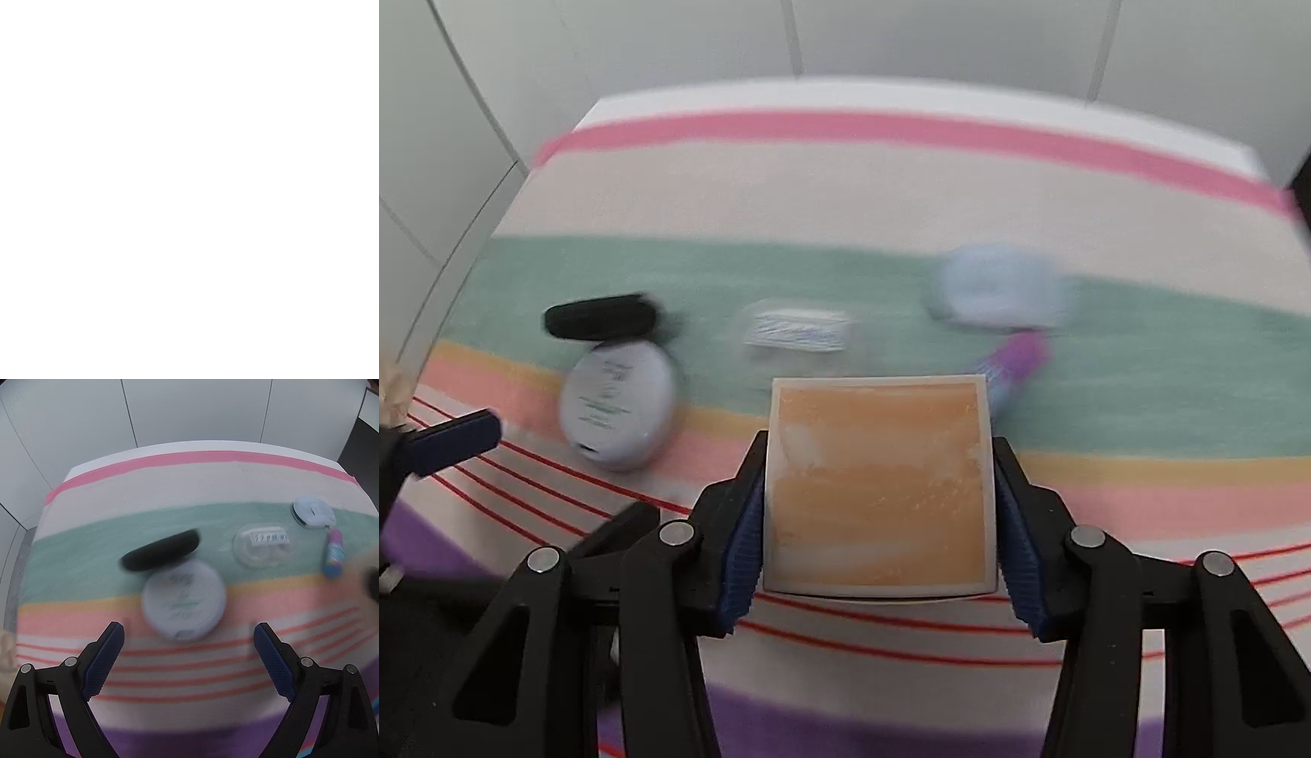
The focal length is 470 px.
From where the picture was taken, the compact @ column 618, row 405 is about seven inches away.
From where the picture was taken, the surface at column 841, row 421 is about four inches away.
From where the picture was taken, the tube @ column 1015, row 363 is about six inches away.
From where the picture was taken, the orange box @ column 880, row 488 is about four inches away.
